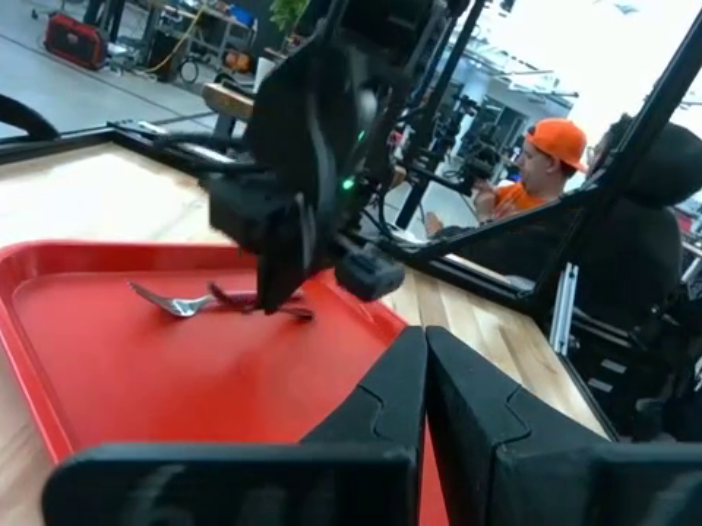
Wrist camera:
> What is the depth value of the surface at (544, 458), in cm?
5
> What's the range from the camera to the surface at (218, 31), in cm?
492
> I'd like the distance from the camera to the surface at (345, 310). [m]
0.54
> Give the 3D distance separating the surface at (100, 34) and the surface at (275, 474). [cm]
556
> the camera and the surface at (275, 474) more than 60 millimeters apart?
no
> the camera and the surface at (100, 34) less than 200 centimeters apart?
no
